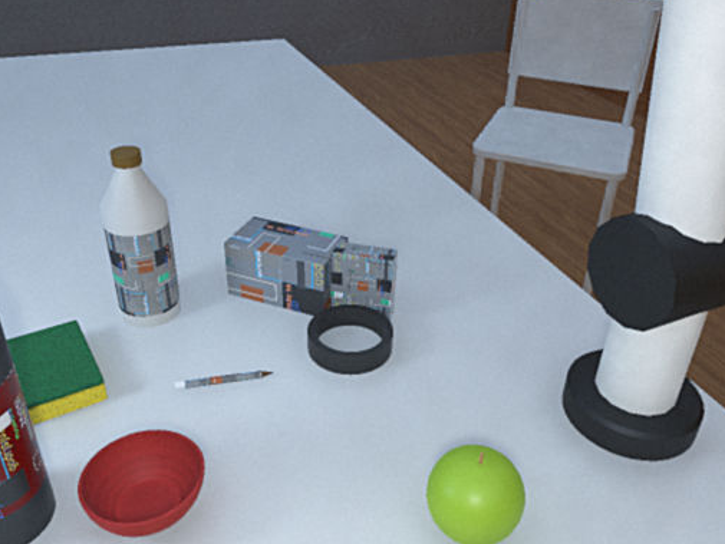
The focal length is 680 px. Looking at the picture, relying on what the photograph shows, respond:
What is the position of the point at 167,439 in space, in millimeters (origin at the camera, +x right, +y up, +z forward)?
(-168, -144, 594)

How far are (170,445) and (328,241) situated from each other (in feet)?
1.001

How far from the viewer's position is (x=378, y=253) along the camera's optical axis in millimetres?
759

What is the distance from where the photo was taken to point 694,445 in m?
0.647

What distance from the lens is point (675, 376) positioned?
0.609m

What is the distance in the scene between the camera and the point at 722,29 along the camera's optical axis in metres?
0.469

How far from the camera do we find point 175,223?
0.981m

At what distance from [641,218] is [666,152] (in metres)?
0.056

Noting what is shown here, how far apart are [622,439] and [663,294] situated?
0.522 ft

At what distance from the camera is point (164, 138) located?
1244 mm

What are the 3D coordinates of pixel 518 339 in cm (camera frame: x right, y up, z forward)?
(17.8, -7.7, 77.7)

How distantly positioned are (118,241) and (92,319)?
0.401ft

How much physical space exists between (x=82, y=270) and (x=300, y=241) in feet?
0.958

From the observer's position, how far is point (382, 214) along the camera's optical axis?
102.1 cm

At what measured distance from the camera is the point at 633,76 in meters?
2.080

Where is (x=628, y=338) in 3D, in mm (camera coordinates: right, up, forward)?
(235, -58, 603)

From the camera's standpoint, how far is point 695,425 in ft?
2.047

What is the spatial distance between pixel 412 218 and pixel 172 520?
0.594 meters
